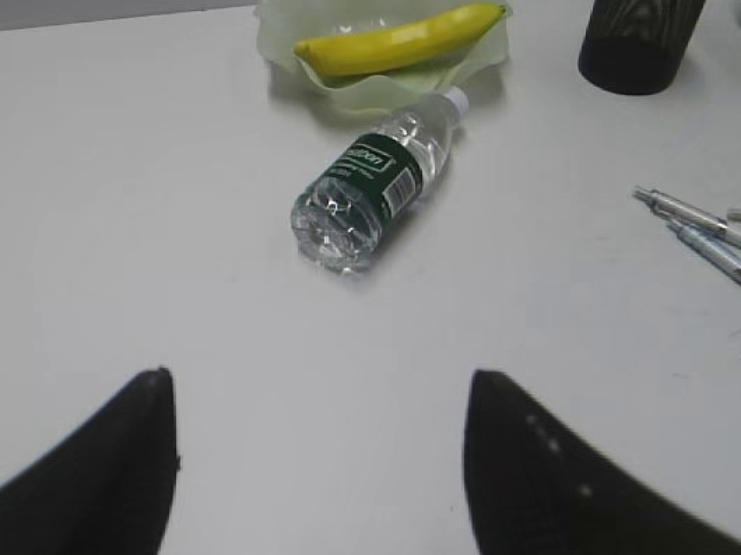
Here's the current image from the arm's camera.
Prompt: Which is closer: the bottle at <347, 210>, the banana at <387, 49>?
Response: The bottle.

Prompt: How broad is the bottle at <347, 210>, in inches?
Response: 2.2 inches.

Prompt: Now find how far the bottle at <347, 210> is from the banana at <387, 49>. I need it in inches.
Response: 8.3 inches.

